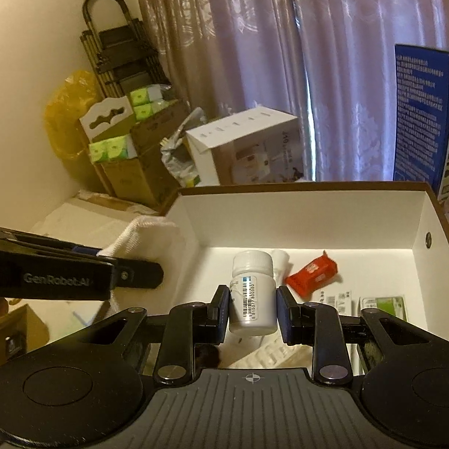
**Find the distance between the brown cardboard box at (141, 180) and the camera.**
1070 mm

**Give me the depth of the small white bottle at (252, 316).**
122 mm

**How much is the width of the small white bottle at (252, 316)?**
22 mm

